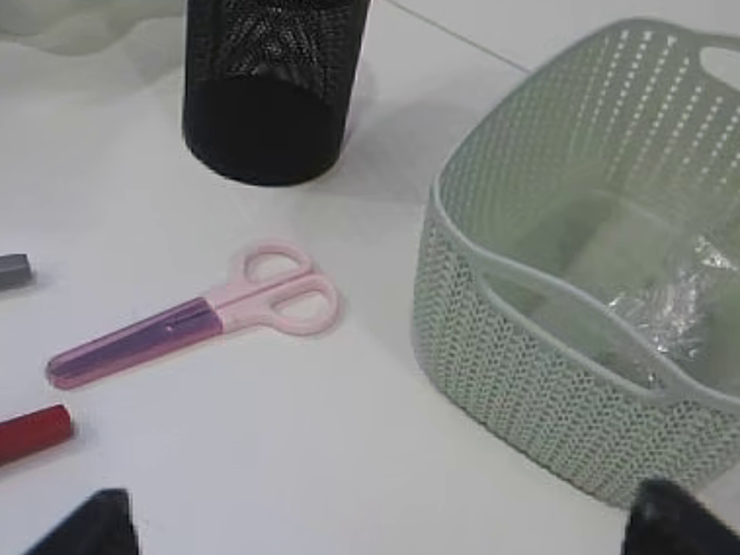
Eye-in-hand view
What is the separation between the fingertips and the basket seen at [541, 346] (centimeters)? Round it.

About 21 centimeters.

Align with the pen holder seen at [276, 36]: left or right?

Left.

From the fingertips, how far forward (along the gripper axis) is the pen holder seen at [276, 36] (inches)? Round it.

About 12 inches.

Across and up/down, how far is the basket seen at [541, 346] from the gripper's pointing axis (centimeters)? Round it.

6 centimeters to the right / 7 centimeters down.

